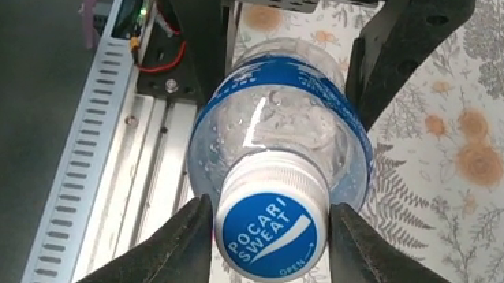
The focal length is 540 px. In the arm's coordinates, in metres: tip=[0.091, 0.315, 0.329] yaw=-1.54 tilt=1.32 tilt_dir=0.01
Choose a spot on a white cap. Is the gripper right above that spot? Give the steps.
White cap: at (273, 235)
Where the gripper would land: (269, 213)
Offset right in the image ≈ 0.001 m
Offset up in the image ≈ -0.009 m
Image right, in the arm's axes = (cos(yaw), sin(yaw)) = (cos(-1.54), sin(-1.54)) = (0.031, -1.000)
Image up, in the arm's axes = (-sin(yaw), cos(yaw)) = (1.000, 0.031)
Move = offset right · image right + offset up · image up = 0.001 · (0.031, -1.000) + (-0.009) · (1.000, 0.031) = (-0.009, -0.001) m
New position = tip + move = (0.091, 0.315) + (-0.009, -0.001) = (0.082, 0.314) m
Length of the move = √((-0.009)² + (-0.001)²) = 0.009 m
Lined up (within 0.02 m)? 0.009 < 0.02, so yes
